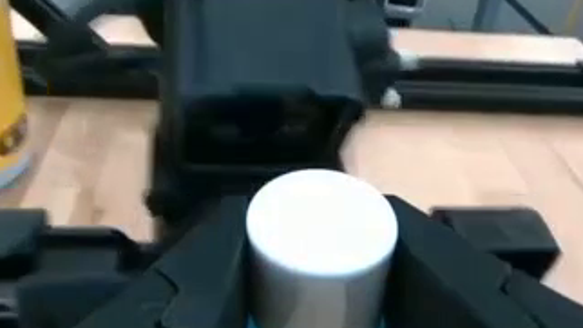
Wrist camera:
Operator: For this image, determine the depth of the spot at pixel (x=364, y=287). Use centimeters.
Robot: around 8.4 centimeters
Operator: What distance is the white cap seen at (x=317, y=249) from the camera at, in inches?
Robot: around 3.3 inches
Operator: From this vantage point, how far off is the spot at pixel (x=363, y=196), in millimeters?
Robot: around 91 millimeters
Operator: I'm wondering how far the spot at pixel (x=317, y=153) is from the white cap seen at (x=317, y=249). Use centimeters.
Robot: around 8.2 centimeters
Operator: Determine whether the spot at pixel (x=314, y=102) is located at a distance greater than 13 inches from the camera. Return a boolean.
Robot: false
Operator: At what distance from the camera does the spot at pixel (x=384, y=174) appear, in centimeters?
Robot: around 46.4 centimeters
